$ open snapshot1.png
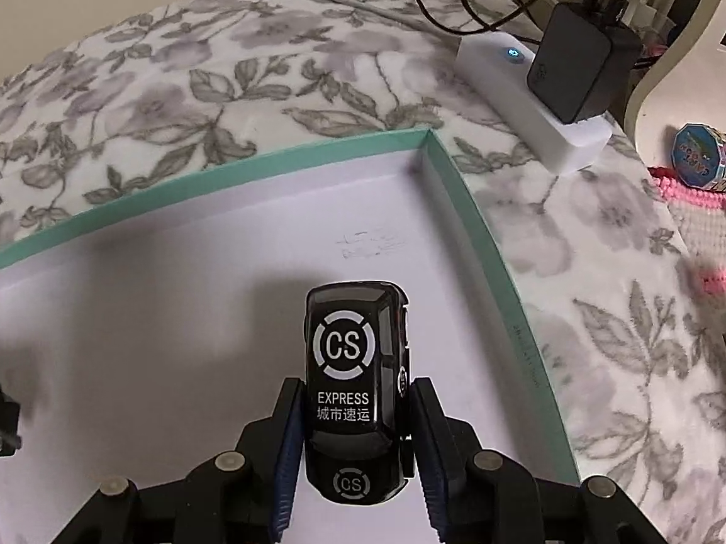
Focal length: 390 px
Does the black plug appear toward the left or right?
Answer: Right
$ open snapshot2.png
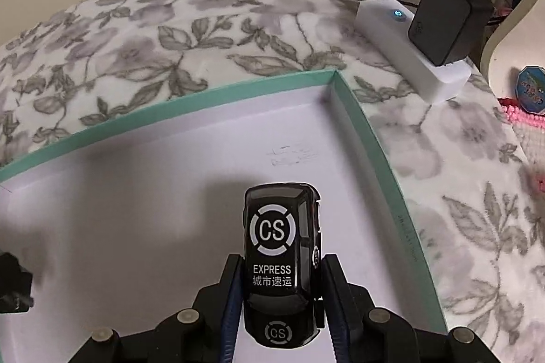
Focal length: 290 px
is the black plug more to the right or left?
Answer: Right
